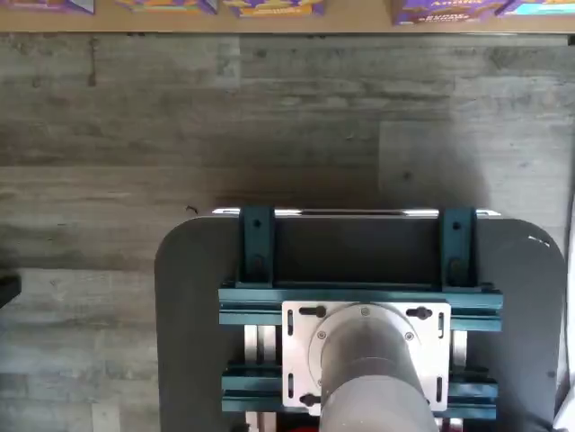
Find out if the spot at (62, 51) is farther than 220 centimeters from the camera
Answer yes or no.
No
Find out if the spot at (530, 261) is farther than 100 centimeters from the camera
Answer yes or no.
No
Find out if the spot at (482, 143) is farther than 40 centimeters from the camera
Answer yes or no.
Yes
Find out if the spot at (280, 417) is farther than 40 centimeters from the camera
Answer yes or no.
Yes
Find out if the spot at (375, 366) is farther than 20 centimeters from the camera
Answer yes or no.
Yes
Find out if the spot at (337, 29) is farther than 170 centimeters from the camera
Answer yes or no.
No
